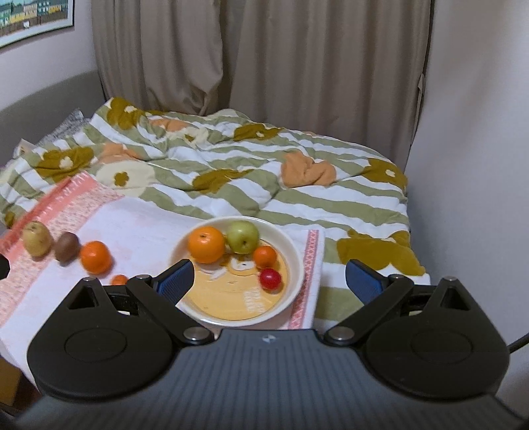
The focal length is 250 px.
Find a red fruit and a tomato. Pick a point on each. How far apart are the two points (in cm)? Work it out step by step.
Red fruit: pixel (270, 279), depth ≈ 33.4 cm
Tomato: pixel (265, 256), depth ≈ 35.7 cm
Difference in the image plane ≈ 3.1 cm
Depth difference = 35.7 - 33.4 = 2.3 cm
Distance = √(difference in the image plane² + depth difference²) = √(3.1² + 2.3²) = 3.9 cm
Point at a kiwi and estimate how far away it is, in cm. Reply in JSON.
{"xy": [68, 245], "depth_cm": 33.5}
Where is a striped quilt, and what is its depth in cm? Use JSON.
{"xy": [217, 164], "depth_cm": 98.3}
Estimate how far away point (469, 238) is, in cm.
55.4
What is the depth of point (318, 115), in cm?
134.3
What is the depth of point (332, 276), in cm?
51.6
